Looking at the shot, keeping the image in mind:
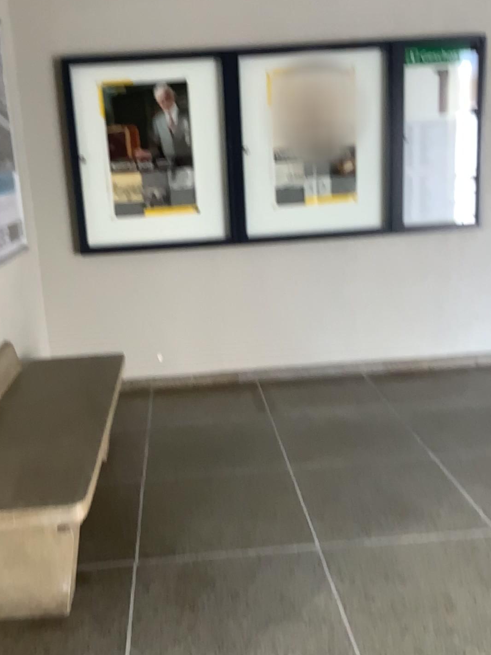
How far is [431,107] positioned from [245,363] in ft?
6.29

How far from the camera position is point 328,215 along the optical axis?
455 cm

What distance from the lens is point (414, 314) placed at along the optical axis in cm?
476

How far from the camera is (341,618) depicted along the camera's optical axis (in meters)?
2.36

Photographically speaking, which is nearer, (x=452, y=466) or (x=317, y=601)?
(x=317, y=601)

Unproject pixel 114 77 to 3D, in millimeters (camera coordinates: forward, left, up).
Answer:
(4260, 756, 1444)

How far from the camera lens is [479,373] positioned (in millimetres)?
4699

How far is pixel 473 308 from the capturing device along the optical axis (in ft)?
15.7

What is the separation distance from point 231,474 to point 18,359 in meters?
1.22

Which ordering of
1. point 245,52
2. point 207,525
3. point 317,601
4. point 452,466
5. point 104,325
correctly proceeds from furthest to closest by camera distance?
1. point 104,325
2. point 245,52
3. point 452,466
4. point 207,525
5. point 317,601

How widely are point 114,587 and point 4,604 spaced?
1.22ft

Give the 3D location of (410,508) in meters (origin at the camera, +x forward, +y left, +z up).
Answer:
(3.04, -0.67, -0.74)

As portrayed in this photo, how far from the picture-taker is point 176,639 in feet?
7.50

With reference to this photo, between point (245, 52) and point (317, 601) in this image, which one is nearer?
point (317, 601)

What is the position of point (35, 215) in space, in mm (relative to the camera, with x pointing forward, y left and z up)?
(4387, 1255, 670)

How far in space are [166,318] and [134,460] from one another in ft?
4.03

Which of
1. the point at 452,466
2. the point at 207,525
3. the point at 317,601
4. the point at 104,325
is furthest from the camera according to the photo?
the point at 104,325

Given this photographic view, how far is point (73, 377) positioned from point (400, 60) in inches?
105

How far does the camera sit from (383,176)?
4.53m

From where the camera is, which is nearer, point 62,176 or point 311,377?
point 62,176

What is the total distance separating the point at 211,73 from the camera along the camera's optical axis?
14.1 feet

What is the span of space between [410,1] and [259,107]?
1.06 metres

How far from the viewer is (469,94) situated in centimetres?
446
